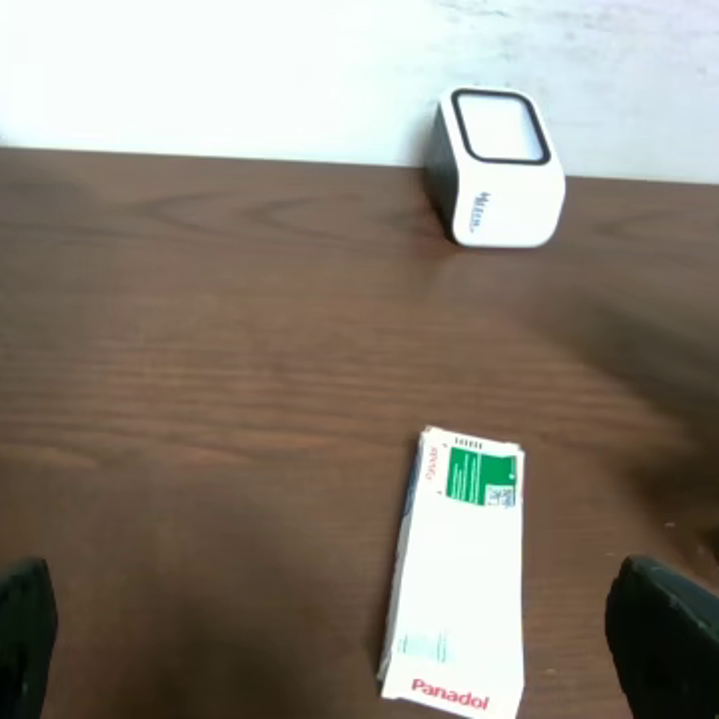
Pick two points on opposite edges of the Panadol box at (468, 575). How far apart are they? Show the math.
True size ≈ 5.4 cm
Edge pixels: (395, 564), (522, 583)
Size in the image = √((522 - 395)² + (583 - 564)²) = 128 px
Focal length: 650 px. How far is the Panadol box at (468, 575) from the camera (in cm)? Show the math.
Depth = focal length × true size / size in the image = 650 × 5.4 / 128 = 27.4 cm
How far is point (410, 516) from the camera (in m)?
0.300
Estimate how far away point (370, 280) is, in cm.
46.7
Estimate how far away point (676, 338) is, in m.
0.463
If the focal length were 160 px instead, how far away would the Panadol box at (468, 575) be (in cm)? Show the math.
Depth = focal length × true size / size in the image = 160 × 5.4 / 128 = 6.8 cm
